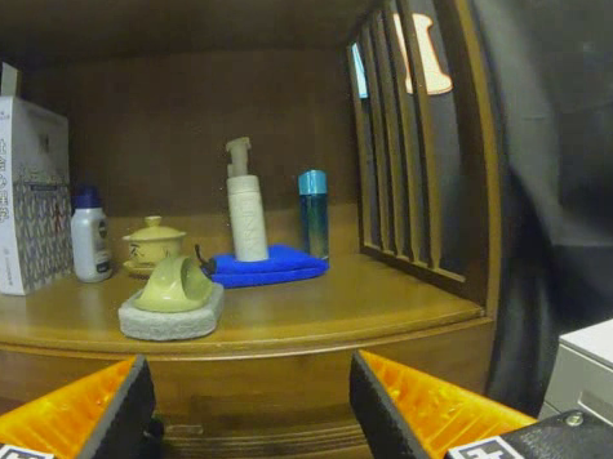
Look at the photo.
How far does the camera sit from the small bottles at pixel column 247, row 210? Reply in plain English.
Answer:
In camera coordinates, the small bottles at pixel column 247, row 210 has a depth of 556 mm.
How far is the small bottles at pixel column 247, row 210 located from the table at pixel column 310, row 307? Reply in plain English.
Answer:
The direct distance between the small bottles at pixel column 247, row 210 and the table at pixel column 310, row 307 works out to 220 mm.
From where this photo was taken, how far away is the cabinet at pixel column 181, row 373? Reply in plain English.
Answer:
Looking through the camera, the cabinet at pixel column 181, row 373 is about 282 mm away.
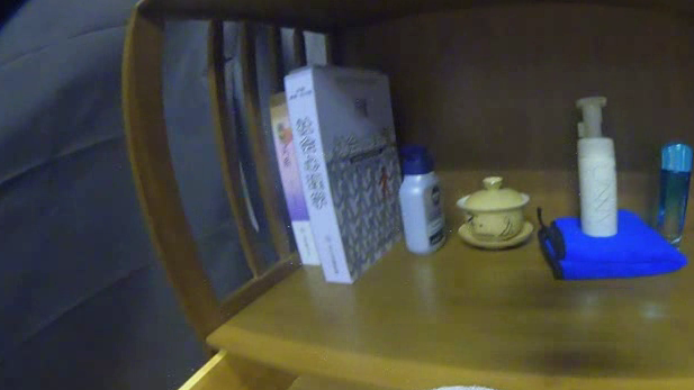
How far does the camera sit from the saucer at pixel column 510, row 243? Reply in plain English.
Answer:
In camera coordinates, the saucer at pixel column 510, row 243 has a depth of 379 mm.
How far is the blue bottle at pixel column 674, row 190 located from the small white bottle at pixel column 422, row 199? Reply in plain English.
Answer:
The direct distance between the blue bottle at pixel column 674, row 190 and the small white bottle at pixel column 422, row 199 works out to 291 mm.
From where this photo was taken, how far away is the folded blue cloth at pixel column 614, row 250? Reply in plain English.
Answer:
Looking through the camera, the folded blue cloth at pixel column 614, row 250 is about 292 mm away.
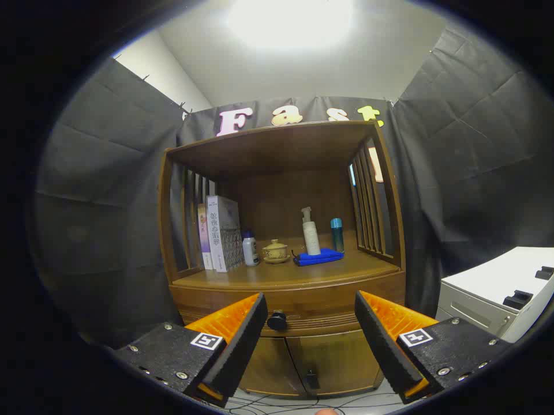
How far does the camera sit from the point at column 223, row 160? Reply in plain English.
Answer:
In camera coordinates, the point at column 223, row 160 has a depth of 565 mm.
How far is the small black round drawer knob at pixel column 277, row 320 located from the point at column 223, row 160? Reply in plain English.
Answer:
The direct distance between the small black round drawer knob at pixel column 277, row 320 and the point at column 223, row 160 works out to 520 mm.
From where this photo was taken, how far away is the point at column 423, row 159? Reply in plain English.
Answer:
Looking through the camera, the point at column 423, row 159 is about 957 mm away.
